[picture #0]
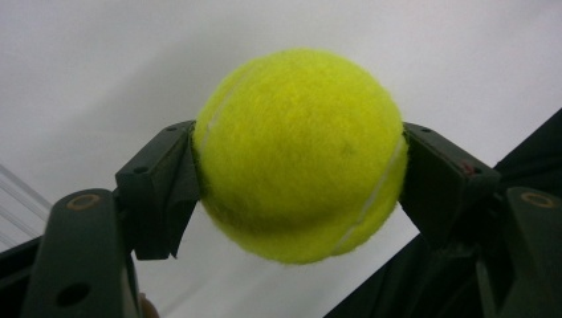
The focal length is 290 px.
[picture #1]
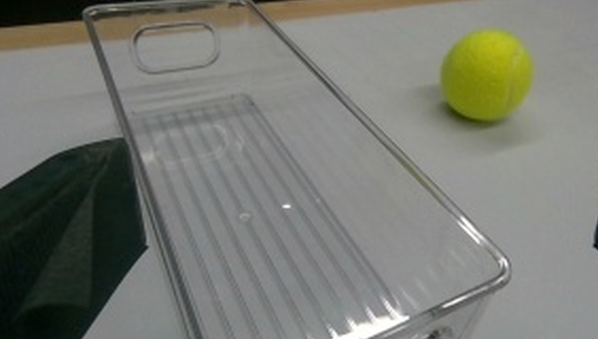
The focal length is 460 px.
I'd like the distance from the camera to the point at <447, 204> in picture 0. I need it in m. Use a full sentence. The point at <447, 204> in picture 0 has a depth from the camera of 0.06 meters.
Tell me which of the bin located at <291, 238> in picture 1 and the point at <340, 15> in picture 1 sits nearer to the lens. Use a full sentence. Measured from the camera, the closer of the bin located at <291, 238> in picture 1 and the point at <340, 15> in picture 1 is the bin located at <291, 238> in picture 1.
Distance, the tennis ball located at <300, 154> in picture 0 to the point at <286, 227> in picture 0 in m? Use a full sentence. As the crow flies, the tennis ball located at <300, 154> in picture 0 to the point at <286, 227> in picture 0 is 0.02 meters.
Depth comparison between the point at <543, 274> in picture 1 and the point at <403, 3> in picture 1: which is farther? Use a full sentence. Of the point at <543, 274> in picture 1 and the point at <403, 3> in picture 1, the one farther from the camera is the point at <403, 3> in picture 1.
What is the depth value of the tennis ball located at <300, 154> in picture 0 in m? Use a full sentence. From where the picture was taken, the tennis ball located at <300, 154> in picture 0 is about 0.06 meters away.
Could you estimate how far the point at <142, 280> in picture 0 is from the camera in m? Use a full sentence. The z-distance from the camera to the point at <142, 280> in picture 0 is 0.17 meters.
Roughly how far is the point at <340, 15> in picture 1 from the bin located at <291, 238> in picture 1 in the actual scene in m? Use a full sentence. Going straight from the point at <340, 15> in picture 1 to the bin located at <291, 238> in picture 1 covers 0.32 meters.
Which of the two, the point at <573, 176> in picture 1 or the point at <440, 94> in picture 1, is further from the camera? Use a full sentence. From the camera's viewpoint, the farther of the point at <573, 176> in picture 1 and the point at <440, 94> in picture 1 is the point at <440, 94> in picture 1.
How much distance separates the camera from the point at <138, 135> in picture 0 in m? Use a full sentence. Along the camera's viewing axis, the point at <138, 135> in picture 0 is 0.15 meters out.
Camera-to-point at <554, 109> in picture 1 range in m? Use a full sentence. The camera is separated from the point at <554, 109> in picture 1 by 0.37 meters.
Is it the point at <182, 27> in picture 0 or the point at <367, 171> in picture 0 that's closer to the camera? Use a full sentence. Of the point at <182, 27> in picture 0 and the point at <367, 171> in picture 0, nearest the camera position is the point at <367, 171> in picture 0.
